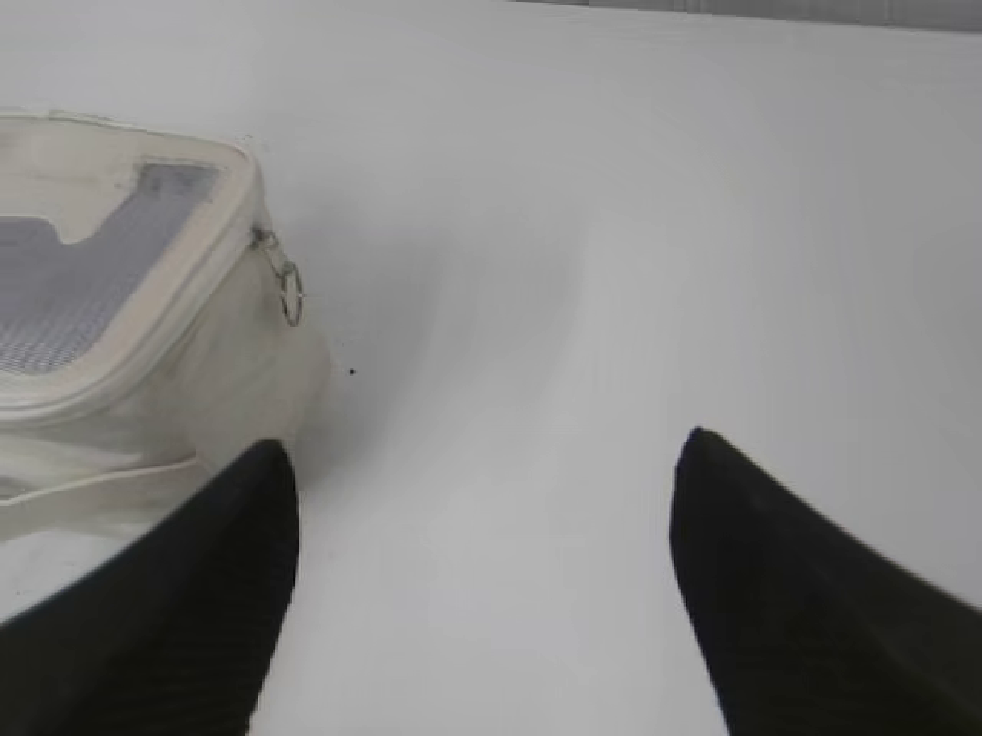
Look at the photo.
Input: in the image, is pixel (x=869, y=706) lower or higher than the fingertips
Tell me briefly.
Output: In the image, pixel (x=869, y=706) appears lower than the fingertips.
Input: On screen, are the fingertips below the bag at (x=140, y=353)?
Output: Yes.
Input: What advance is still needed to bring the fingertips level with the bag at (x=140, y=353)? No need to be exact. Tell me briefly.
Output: Approx. 0.14 metres.
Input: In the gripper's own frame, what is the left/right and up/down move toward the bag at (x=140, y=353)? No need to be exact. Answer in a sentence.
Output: It's 0.11 metres left and 0.04 metres down.
